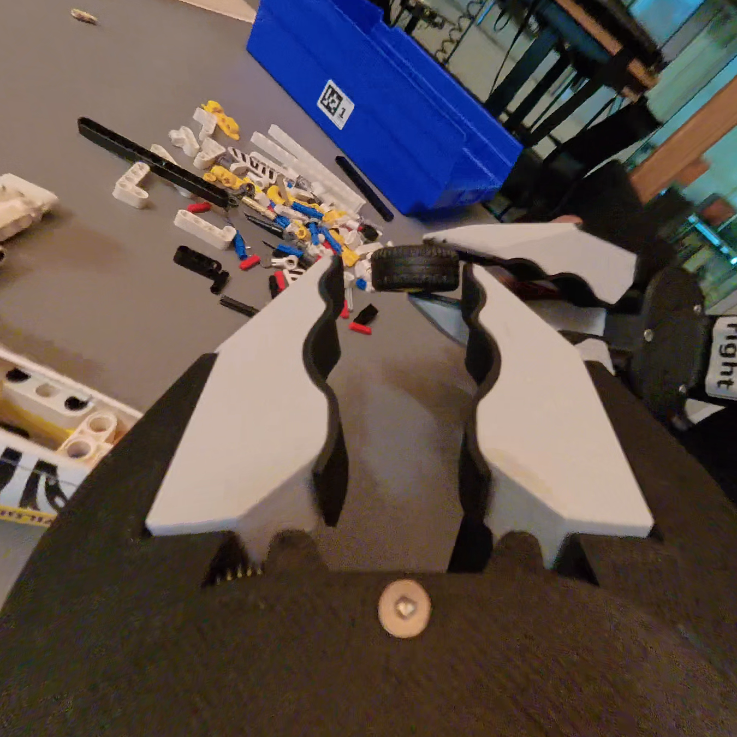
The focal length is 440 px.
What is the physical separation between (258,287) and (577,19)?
5.146 ft

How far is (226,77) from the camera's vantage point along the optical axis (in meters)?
0.39

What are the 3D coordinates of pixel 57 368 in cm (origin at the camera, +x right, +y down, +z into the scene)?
(-11.5, -0.4, 17.9)

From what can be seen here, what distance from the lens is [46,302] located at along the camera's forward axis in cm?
19.0

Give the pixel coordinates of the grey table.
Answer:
[1,96]

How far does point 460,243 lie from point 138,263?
166mm

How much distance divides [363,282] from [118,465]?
25.4 cm

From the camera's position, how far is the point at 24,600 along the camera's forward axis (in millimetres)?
64

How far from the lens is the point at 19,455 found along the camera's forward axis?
0.11m

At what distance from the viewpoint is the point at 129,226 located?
23.3 cm

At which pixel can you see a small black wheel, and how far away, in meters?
(415, 267), 0.132 meters

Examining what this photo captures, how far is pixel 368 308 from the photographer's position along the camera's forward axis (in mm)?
297

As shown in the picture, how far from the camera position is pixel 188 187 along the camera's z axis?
260 millimetres

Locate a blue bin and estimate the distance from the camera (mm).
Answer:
(369, 91), 391 mm

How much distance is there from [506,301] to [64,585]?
0.317ft

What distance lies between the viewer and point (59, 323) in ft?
0.62

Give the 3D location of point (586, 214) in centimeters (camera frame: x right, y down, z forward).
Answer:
(122.0, -88.5, 223.2)
